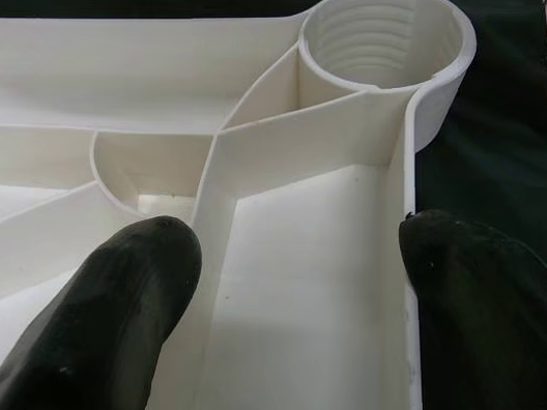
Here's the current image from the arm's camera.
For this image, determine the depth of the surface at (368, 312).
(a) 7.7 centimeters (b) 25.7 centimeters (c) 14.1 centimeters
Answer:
(c) 14.1 centimeters
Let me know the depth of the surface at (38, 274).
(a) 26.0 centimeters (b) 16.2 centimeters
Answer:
(b) 16.2 centimeters
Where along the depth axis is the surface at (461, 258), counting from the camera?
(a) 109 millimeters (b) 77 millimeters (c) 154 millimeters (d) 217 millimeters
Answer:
(b) 77 millimeters
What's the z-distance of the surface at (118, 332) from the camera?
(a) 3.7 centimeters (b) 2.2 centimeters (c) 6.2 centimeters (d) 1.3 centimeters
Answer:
(c) 6.2 centimeters
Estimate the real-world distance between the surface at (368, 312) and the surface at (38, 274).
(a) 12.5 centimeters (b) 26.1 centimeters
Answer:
(a) 12.5 centimeters
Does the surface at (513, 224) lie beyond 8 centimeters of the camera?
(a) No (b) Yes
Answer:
(b) Yes
